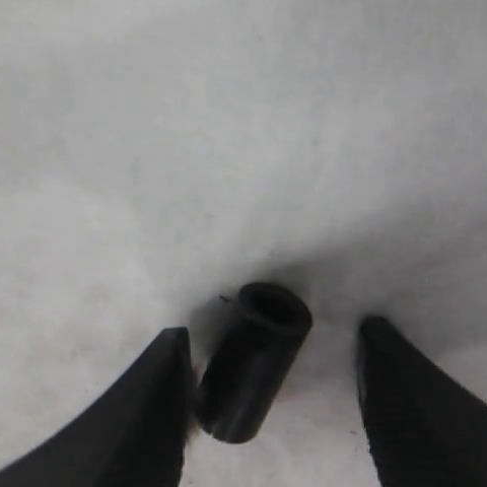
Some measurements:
Question: If I'm looking through this camera, how far away is the black sleeve in millimetres?
Answer: 114 millimetres

Question: the black sleeve, width
Report lengths in millimetres.
Answer: 17 millimetres

Question: Figure out the length of the black sleeve. Report lengths in millimetres.
Answer: 38 millimetres

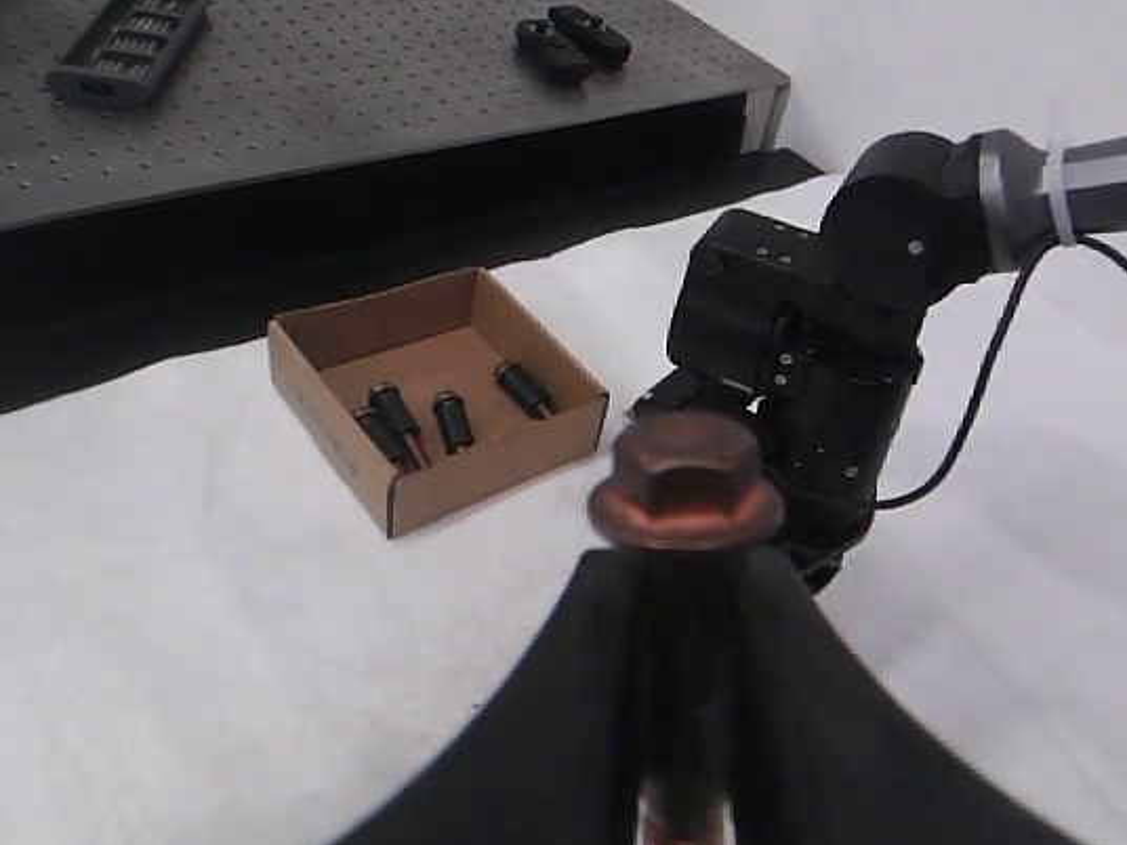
Question: If I'm looking through this camera, how far away is the box in millimetres?
Answer: 601 millimetres

Question: the box, width
Report lengths in millimetres.
Answer: 159 millimetres

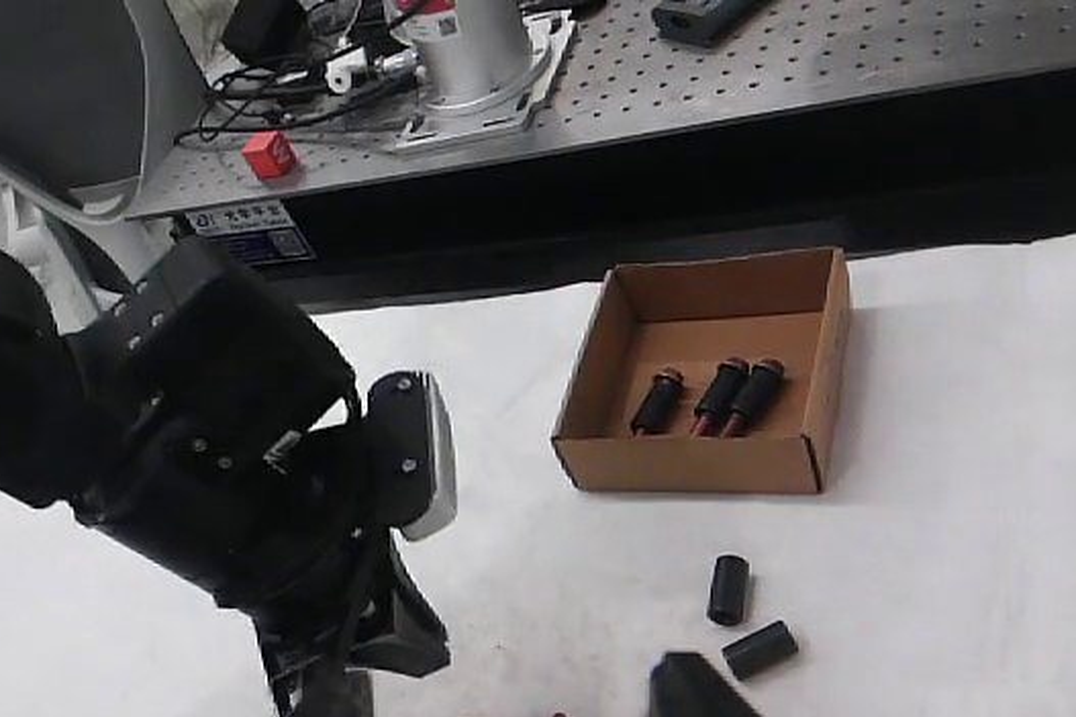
Question: If I'm looking through this camera, how far away is the cardboard box in millimetres?
Answer: 562 millimetres

Question: the cardboard box, width
Report lengths in millimetres.
Answer: 156 millimetres

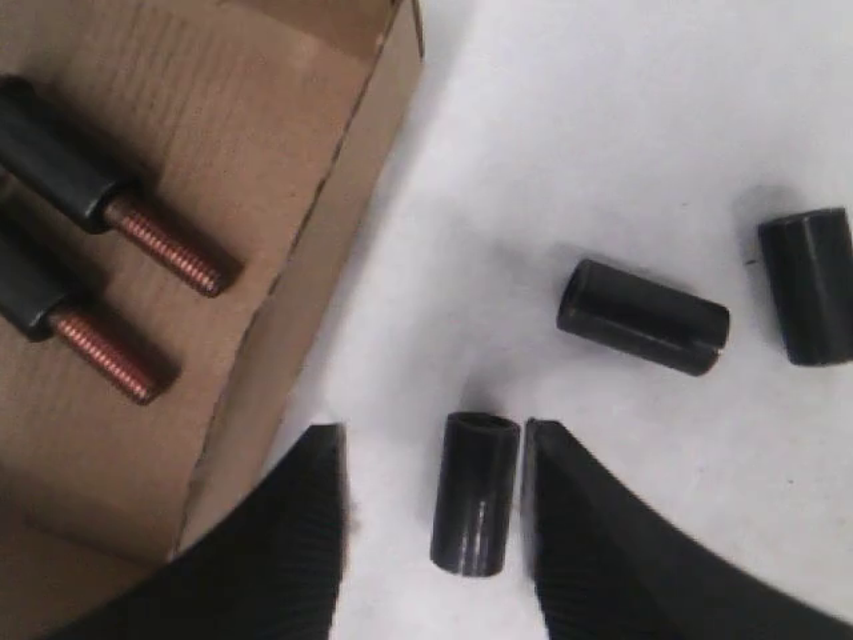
Question: If I'm looking through this camera, how far away is the cardboard box in millimetres?
Answer: 123 millimetres

